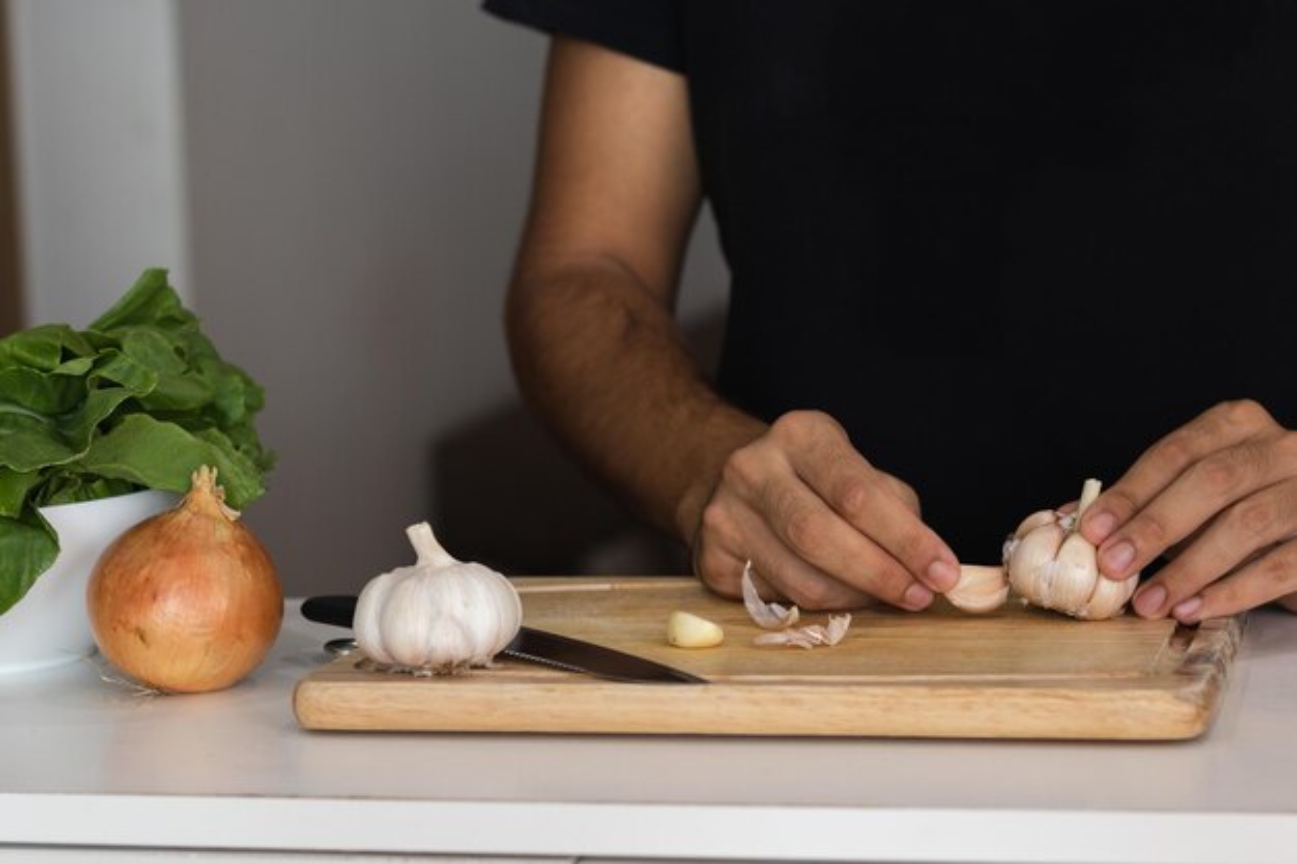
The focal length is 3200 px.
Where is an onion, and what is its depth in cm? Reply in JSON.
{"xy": [187, 595], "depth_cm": 122.0}
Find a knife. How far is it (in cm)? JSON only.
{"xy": [535, 649], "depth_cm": 123.6}
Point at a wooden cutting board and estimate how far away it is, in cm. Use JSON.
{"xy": [806, 686], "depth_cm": 116.7}
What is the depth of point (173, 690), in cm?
125.6
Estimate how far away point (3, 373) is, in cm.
126.4
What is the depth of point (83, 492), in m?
1.301
